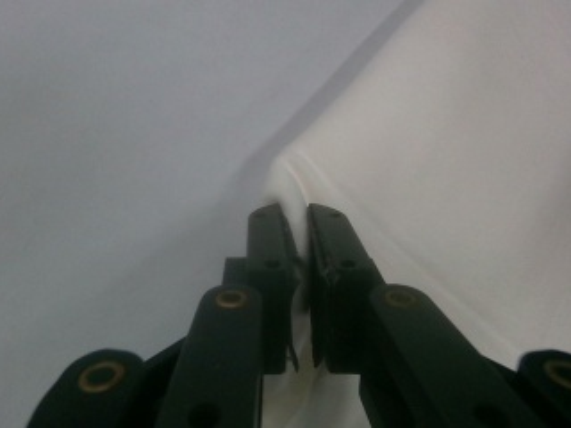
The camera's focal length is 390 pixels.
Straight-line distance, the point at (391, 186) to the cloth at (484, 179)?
roughly 47 millimeters
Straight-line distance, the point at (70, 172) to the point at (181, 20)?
roughly 69 millimeters
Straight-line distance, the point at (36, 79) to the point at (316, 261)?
roughly 101 millimeters
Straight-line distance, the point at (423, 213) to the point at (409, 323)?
roughly 70 millimeters
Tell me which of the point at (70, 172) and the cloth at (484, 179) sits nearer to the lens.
the point at (70, 172)
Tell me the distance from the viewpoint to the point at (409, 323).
roughly 64 millimeters
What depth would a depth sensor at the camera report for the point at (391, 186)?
roughly 127 millimeters
